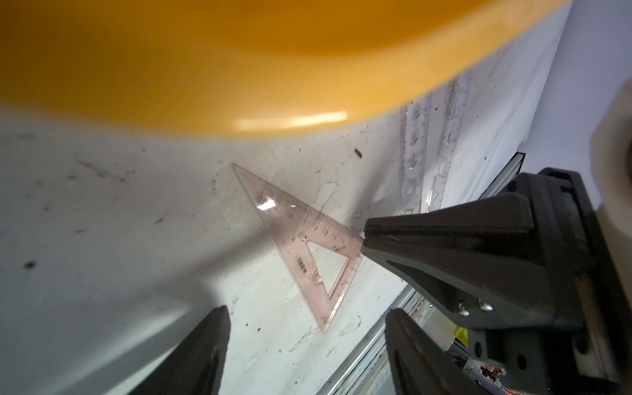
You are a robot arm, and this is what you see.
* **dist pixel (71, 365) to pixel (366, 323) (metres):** 0.21
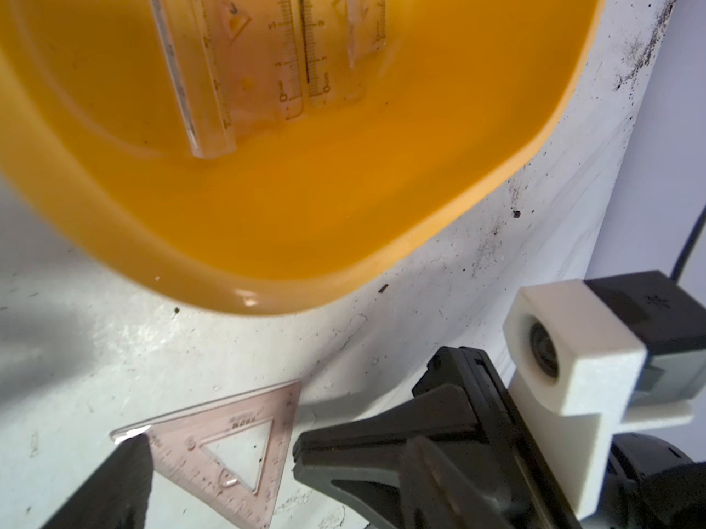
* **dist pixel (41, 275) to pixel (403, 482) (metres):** 0.11
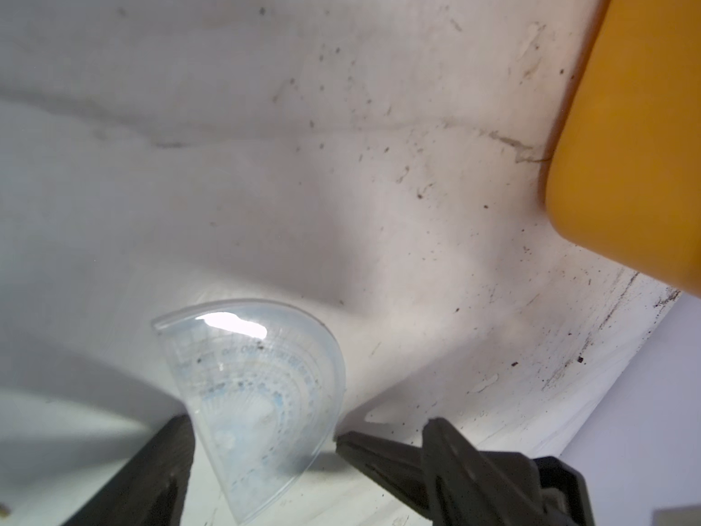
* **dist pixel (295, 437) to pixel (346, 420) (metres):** 0.03
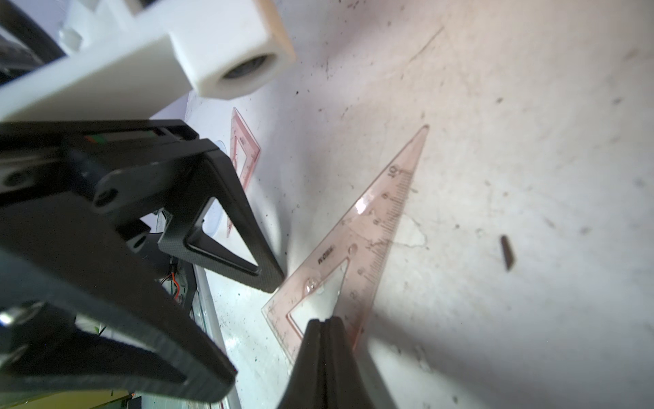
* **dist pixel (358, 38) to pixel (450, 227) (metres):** 0.09
